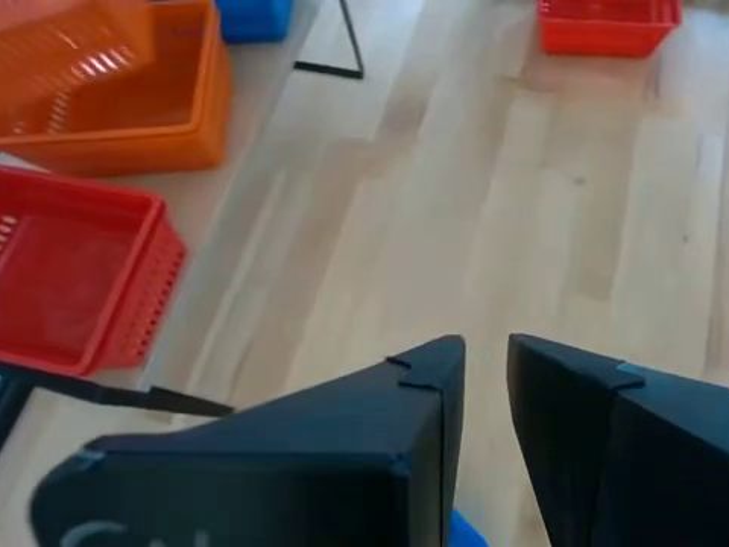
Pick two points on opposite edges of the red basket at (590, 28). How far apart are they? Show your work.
Physical size ≈ 14.2 cm
Edges: (541, 28), (673, 28)
Size in pixels = 673 − 541 = 132 px
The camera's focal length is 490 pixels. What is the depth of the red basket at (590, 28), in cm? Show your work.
Distance = focal length × physical size ÷ size in pixels = 490 × 14.2 ÷ 132 = 52.7 cm
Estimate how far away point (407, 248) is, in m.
0.51
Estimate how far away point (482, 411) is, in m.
0.45
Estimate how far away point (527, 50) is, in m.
0.60
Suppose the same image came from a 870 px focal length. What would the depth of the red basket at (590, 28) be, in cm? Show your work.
Distance = focal length × physical size ÷ size in pixels = 870 × 14.2 ÷ 132 = 93.6 cm
